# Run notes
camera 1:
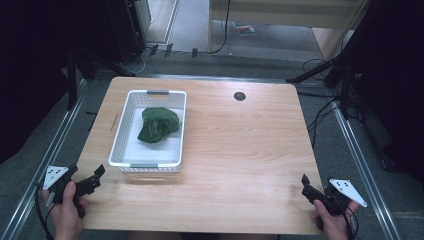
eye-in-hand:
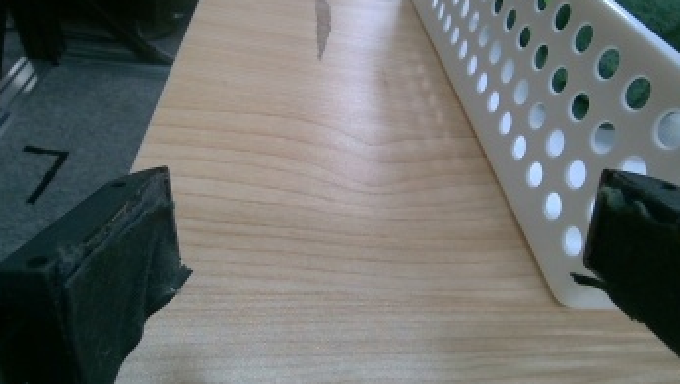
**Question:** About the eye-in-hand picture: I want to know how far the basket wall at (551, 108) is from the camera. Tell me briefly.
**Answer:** That's 14.7cm.

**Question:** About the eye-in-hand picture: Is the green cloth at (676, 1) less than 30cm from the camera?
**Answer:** Yes

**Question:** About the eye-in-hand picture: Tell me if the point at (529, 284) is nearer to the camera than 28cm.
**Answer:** Yes

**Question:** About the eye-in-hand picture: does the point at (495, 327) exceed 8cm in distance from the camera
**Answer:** Yes

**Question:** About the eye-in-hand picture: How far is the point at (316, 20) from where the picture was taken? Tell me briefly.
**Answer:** Roughly 25.7cm from the viewpoint.

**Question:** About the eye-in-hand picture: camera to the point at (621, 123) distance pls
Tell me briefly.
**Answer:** The camera is 11.6cm from the point at (621, 123).

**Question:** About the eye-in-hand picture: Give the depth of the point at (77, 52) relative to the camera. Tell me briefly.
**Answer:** It's about 123.2cm away.

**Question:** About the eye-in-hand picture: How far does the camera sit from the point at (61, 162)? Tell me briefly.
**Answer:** I'd estimate 95.3cm.

